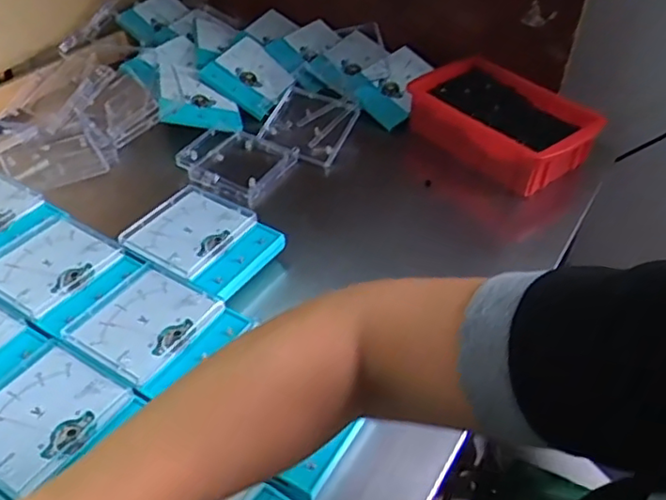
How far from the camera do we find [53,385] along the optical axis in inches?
17.66

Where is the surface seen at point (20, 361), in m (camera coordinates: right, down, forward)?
(-0.233, 0.083, 0.466)

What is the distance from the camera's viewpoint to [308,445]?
1.059ft

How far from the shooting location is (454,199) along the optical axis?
70.5cm

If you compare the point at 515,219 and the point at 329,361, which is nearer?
the point at 329,361

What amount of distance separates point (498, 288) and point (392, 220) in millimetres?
392

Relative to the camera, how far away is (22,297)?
50.6 centimetres

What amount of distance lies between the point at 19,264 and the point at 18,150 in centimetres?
21.4

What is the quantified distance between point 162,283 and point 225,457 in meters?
0.257

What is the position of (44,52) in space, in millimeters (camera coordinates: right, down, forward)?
(-369, -253, 801)

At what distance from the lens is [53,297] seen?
0.510 metres

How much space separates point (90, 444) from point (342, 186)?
0.399 metres

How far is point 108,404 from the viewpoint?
44.1 cm

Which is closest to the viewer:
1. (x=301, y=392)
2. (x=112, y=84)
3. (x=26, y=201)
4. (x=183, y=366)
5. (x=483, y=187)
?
(x=301, y=392)

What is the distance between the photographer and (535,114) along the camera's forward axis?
75.5 cm

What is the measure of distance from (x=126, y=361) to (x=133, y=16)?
1.846 ft

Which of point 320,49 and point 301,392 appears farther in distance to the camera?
point 320,49

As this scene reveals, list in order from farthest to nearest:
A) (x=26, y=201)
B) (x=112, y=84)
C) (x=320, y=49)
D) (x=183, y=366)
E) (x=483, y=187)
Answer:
1. (x=320, y=49)
2. (x=112, y=84)
3. (x=483, y=187)
4. (x=26, y=201)
5. (x=183, y=366)

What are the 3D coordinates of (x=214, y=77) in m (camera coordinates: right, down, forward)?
(-0.148, -0.216, 0.784)

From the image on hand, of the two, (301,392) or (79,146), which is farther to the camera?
(79,146)

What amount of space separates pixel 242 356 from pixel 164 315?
209 millimetres

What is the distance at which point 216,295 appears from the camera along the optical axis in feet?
1.716

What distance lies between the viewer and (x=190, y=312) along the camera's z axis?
50.4cm
